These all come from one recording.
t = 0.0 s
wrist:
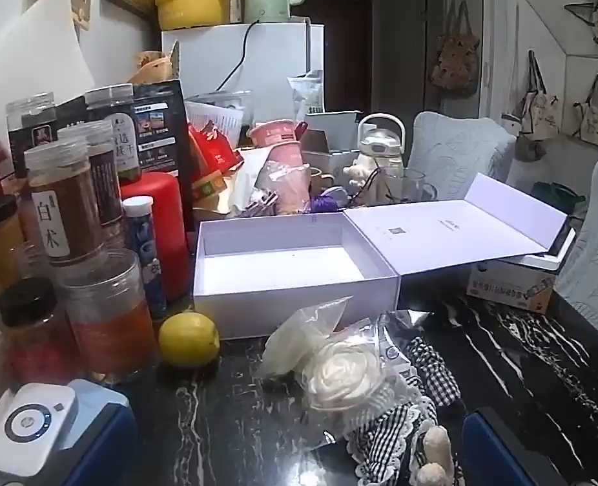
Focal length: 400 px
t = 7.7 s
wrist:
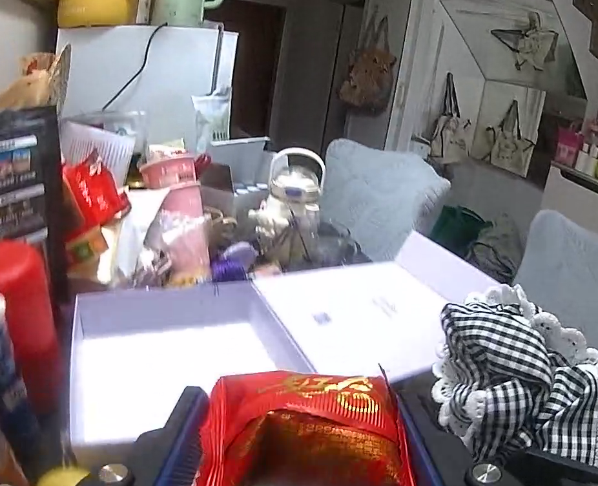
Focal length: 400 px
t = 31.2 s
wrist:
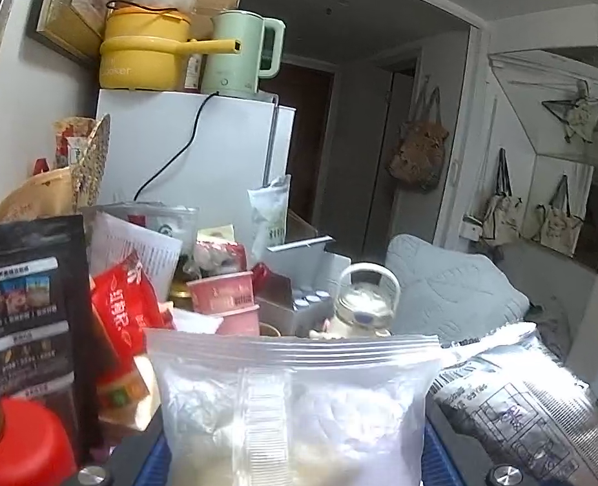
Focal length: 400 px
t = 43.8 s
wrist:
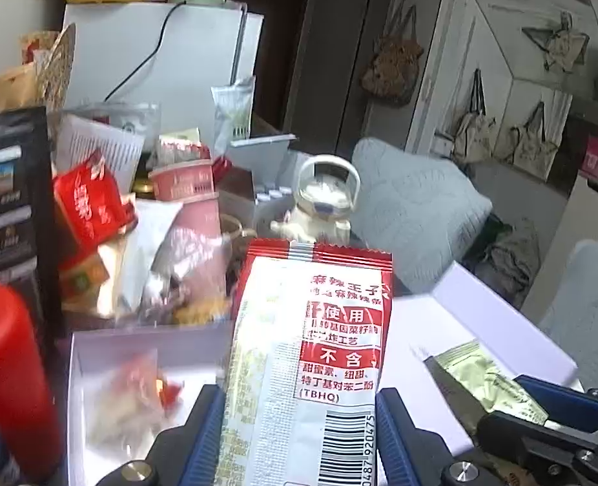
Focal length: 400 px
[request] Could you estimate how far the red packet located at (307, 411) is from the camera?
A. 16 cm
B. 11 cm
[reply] B
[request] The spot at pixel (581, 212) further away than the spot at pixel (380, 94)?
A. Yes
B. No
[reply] B
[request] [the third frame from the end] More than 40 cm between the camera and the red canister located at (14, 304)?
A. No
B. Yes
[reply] A
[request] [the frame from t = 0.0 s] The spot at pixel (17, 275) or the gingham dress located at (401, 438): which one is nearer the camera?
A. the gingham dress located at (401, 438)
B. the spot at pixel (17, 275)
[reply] A
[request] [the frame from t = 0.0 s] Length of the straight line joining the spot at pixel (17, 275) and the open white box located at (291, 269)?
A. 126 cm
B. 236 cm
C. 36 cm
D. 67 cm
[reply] C
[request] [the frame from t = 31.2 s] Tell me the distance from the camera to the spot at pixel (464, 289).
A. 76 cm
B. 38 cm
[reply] A
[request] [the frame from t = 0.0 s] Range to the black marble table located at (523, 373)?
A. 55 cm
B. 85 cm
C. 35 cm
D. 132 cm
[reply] C
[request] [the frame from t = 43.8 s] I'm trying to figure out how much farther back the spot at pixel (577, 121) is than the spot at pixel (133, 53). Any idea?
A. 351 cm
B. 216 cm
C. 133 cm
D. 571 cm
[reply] C
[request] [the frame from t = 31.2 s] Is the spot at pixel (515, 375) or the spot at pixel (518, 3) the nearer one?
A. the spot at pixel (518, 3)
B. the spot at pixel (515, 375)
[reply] B
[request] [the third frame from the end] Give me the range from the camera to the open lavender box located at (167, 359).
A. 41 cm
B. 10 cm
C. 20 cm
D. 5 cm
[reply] A
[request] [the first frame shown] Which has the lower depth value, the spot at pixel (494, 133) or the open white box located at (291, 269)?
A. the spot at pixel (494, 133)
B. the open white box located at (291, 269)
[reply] B
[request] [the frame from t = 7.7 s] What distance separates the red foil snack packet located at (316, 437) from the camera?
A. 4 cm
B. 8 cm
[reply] B
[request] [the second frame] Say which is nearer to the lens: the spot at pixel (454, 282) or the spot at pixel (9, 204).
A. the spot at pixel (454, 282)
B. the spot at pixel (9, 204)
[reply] B
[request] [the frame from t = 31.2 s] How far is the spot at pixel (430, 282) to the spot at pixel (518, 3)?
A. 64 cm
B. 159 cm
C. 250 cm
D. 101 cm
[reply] B
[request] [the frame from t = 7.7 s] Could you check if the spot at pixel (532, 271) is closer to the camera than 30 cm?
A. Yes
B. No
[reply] B
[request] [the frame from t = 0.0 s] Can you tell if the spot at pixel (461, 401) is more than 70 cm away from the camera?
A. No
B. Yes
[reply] A
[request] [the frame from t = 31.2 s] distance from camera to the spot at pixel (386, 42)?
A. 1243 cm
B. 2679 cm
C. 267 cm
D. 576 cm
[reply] C
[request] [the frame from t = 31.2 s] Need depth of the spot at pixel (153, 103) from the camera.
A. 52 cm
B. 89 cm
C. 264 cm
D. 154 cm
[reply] B
